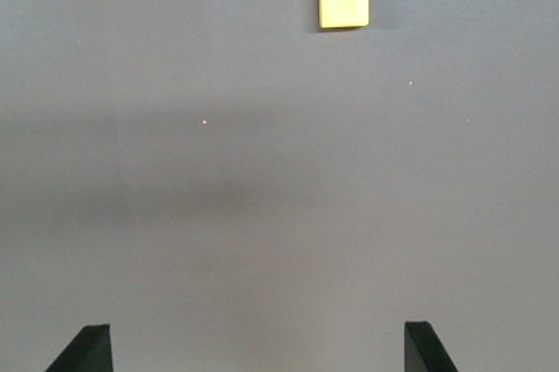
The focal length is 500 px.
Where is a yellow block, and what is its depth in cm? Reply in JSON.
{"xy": [345, 3], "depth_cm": 52.2}
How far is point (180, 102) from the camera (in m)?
0.591
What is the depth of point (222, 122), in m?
0.596
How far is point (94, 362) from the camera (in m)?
0.136
